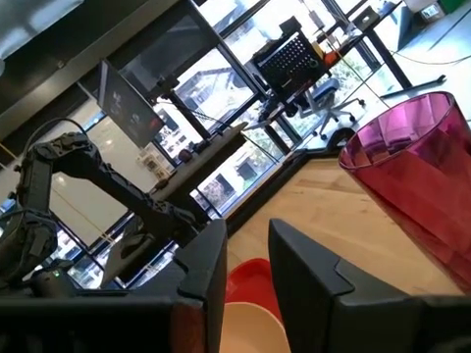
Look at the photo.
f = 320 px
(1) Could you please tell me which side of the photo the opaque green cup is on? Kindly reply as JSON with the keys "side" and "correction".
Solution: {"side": "right", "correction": "The cup on that side is translucent and pinkish-red, not opaque green."}
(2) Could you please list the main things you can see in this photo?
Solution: Gripper fingers, robot arm, wooden table, translucent cup, red object, pale orange round object, monitor, office chair, desk, windows.
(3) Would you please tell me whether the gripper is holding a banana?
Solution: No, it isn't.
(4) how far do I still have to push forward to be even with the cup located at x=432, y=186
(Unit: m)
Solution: About 0.105 meters
